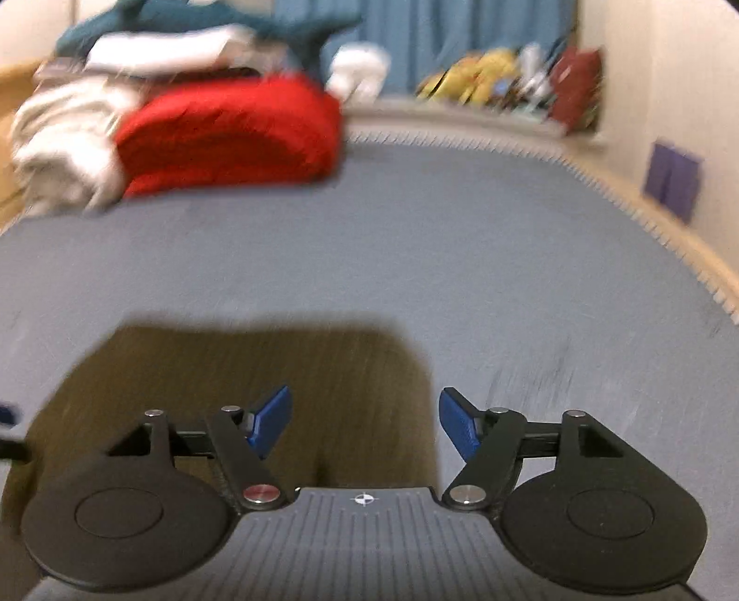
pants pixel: <229, 371>
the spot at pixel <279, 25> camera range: 68.1 centimetres
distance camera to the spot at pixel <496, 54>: 108.4 centimetres
